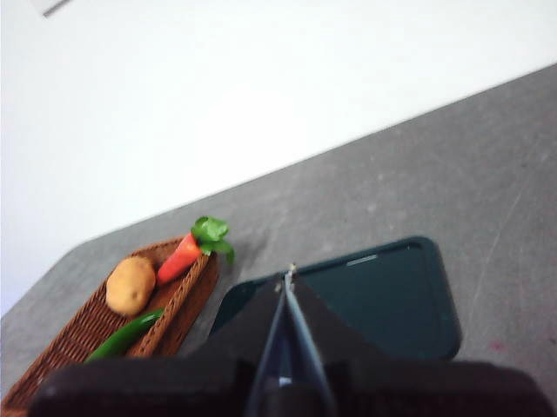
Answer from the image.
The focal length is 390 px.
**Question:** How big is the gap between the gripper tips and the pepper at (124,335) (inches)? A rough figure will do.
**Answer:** approx 18 in

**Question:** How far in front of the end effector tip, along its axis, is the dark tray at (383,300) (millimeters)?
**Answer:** The dark tray at (383,300) is 222 mm ahead.

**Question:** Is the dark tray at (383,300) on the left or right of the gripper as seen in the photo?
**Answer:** Right, as far as I can tell.

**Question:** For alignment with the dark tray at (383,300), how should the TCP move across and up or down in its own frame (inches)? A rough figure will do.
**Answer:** Move 4 in to the right and 6 in down.

